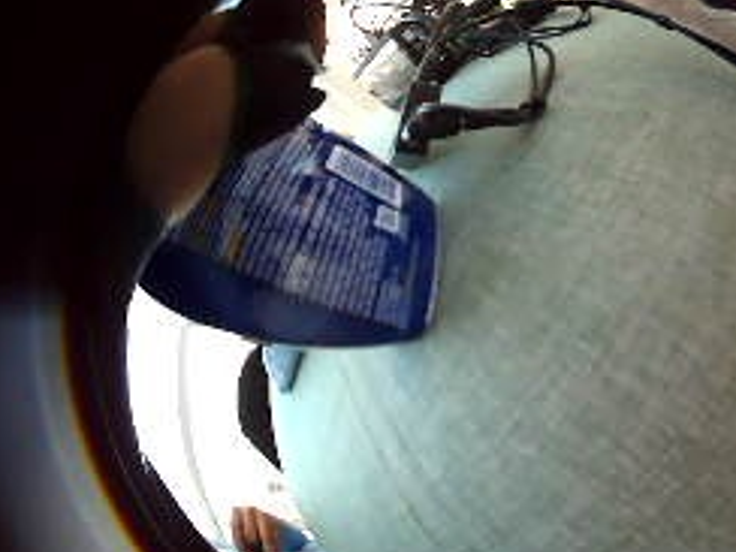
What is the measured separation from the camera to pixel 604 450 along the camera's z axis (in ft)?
0.089

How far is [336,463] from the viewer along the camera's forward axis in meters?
0.151

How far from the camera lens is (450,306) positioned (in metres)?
0.093

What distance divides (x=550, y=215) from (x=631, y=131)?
46 mm

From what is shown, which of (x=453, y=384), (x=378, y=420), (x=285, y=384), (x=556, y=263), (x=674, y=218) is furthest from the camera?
(x=285, y=384)

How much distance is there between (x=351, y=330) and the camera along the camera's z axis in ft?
0.297

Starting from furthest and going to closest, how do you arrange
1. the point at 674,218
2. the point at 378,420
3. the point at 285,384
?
the point at 285,384 → the point at 378,420 → the point at 674,218

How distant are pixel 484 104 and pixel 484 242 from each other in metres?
0.124

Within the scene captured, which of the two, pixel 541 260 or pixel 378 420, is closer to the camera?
pixel 541 260

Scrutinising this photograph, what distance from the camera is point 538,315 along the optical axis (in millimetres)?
57

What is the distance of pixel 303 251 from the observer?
0.286ft

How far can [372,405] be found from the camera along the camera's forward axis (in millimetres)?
123

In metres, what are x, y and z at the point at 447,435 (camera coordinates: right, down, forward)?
(0.023, 0.057, 0.073)

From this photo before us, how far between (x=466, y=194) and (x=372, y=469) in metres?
0.152

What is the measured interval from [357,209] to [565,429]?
0.104m

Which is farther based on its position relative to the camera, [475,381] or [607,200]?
[475,381]

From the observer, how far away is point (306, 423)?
0.730ft

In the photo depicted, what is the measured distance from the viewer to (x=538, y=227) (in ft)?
0.217

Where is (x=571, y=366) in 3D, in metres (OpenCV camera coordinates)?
(0.048, 0.024, 0.043)

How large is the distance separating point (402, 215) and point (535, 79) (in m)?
0.114

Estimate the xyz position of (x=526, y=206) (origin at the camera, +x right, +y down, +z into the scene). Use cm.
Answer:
(5.4, -2.6, 7.3)

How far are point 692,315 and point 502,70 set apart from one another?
214 mm

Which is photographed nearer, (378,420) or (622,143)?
(622,143)
